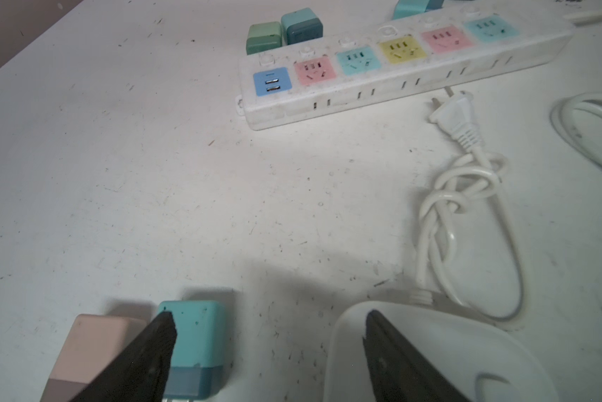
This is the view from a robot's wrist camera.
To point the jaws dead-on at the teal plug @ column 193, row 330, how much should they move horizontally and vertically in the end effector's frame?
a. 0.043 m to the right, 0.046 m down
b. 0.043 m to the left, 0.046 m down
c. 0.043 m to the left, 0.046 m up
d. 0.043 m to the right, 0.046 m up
b
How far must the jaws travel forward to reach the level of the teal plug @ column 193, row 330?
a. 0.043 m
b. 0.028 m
b
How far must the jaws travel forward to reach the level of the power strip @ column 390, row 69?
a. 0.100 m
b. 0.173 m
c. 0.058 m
b
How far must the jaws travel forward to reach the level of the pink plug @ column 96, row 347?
0.027 m
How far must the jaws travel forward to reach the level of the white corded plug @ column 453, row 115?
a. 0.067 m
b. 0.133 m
b
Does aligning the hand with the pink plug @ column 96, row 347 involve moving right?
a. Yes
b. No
b
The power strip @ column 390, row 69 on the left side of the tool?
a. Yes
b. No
b
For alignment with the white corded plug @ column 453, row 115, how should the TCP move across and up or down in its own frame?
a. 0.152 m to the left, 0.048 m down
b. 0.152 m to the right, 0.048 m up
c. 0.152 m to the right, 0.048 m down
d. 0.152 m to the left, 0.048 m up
b
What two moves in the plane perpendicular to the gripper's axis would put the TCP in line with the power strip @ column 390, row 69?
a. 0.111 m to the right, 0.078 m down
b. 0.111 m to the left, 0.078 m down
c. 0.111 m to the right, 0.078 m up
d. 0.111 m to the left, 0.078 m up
c
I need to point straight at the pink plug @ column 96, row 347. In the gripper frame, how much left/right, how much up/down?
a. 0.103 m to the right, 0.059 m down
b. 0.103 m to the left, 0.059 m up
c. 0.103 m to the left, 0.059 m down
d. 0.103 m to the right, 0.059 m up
c
